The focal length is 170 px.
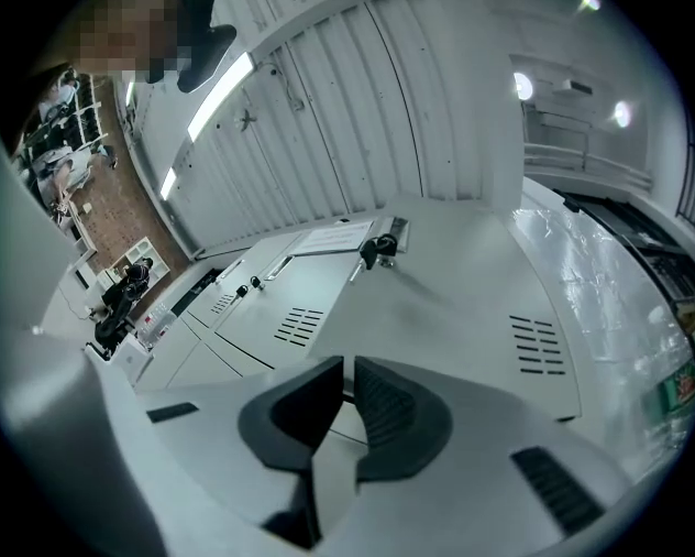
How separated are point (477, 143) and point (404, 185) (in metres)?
0.692

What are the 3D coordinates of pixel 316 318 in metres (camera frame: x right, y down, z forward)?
(-0.047, 0.060, 0.242)

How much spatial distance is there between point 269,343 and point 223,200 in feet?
9.599

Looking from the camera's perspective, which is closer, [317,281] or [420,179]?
[317,281]

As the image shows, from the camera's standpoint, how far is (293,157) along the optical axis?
1.393 m

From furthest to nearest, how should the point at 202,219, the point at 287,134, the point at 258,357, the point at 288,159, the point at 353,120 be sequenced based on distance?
the point at 202,219
the point at 288,159
the point at 287,134
the point at 353,120
the point at 258,357

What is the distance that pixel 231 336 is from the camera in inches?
10.50

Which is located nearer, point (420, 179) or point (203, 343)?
point (203, 343)

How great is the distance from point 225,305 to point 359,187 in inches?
57.98

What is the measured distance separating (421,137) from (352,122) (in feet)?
1.854

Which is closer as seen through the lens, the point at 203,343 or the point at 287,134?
the point at 203,343

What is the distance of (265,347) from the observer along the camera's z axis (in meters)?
0.226

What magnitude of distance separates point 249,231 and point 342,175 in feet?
6.114

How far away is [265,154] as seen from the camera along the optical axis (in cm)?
142.8

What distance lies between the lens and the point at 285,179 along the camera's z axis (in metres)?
1.592

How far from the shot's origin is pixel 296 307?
0.904ft

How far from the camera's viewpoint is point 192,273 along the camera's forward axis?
9.279 feet

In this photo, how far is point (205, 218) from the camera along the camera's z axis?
8.463ft

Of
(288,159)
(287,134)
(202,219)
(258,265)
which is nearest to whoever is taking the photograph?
(258,265)

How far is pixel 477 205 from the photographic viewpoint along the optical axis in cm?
105.2

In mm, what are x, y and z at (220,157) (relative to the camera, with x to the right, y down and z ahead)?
(-1690, -1592, 1567)

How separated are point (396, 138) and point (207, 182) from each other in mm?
2791

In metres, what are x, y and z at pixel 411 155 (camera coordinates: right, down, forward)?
(0.517, -0.981, 1.093)
